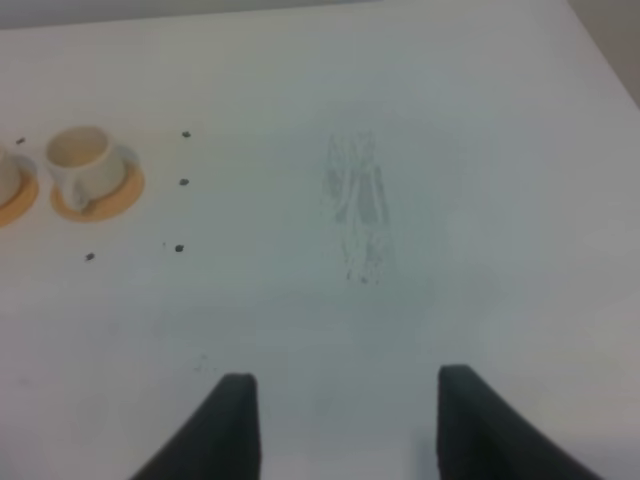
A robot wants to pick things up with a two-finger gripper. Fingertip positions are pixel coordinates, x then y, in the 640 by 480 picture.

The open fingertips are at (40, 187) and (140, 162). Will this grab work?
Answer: Yes

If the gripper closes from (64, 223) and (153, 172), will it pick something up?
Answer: No

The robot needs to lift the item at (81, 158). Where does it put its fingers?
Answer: [[42, 192], [137, 158]]

